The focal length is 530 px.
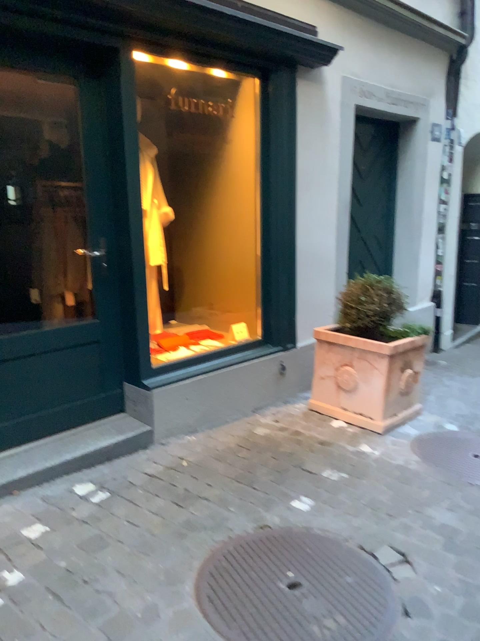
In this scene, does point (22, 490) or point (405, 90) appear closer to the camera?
point (22, 490)

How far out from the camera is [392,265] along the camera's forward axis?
496 centimetres

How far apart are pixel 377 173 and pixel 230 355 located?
2.38m

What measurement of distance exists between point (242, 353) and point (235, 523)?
135 cm

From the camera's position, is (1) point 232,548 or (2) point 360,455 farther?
(2) point 360,455

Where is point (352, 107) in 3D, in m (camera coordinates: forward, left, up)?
(3.98, -0.85, 1.55)

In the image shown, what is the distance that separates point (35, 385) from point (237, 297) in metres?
1.86

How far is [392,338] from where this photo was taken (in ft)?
10.8

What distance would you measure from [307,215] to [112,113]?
1484mm

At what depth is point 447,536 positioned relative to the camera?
2193 millimetres

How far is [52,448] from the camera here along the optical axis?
2715mm

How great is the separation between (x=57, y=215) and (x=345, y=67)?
231 cm

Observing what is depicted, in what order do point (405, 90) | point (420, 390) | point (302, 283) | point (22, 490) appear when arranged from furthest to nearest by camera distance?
point (405, 90) > point (420, 390) > point (302, 283) > point (22, 490)

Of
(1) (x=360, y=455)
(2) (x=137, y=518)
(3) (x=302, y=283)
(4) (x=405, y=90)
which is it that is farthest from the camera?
(4) (x=405, y=90)

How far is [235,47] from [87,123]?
0.94 m

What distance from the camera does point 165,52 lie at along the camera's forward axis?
2.78m

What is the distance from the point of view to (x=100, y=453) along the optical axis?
273 cm

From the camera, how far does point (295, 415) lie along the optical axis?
349 cm

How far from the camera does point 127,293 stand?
9.62ft

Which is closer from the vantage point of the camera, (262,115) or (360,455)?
(360,455)

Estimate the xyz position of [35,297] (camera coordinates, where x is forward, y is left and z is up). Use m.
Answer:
(4.16, 1.60, 0.12)

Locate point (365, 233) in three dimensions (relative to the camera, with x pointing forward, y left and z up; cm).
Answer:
(471, -112, 72)

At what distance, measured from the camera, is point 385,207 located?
479cm
